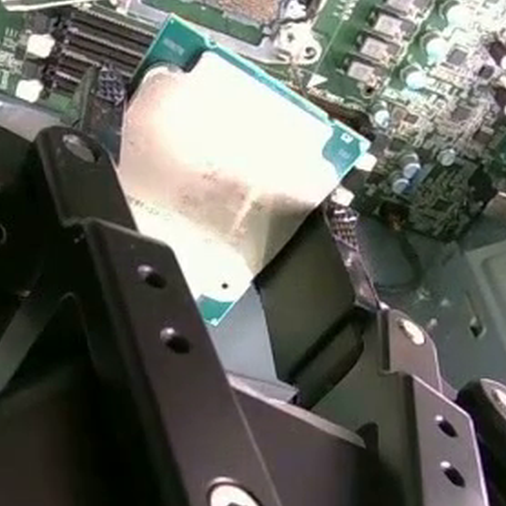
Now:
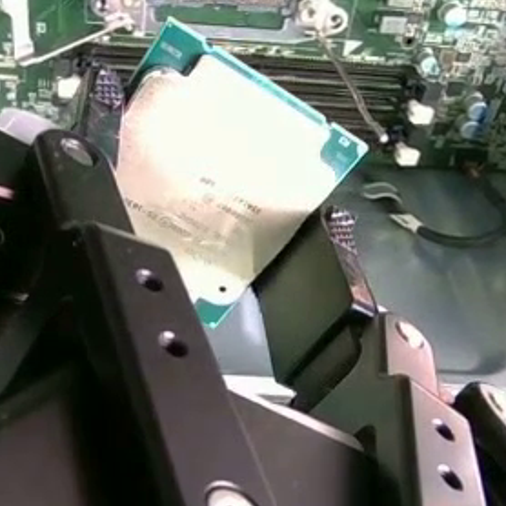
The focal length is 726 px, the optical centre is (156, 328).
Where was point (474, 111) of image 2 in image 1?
[408, 170]
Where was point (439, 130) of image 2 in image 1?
[374, 179]
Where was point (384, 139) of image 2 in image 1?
hidden
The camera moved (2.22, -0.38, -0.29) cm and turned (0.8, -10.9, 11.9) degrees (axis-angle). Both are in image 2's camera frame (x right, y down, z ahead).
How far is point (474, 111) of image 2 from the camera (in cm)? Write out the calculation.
Match in image 1: (408, 170)
Lens distortion: small
Without the rotation = (408, 170) rotated by (-0.8, 10.9, -11.9) degrees = (532, 100)
Parallax in x = 532 - 474 = 58 px
Pixels from centre = 532 - 156 = 376 px
Depth = (focal length * move right - pixels from centre * move ahead) / parallax = (726 * 2.22 - 376 * (-0.29)) / 58 = (1611.72 - (-109.04)) / 58 = 1720.76 / 58 = 29.7 cm
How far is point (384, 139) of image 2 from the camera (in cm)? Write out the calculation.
Match in image 1: hidden, so can't triangulate
Depth by eye: about 31.7 cm
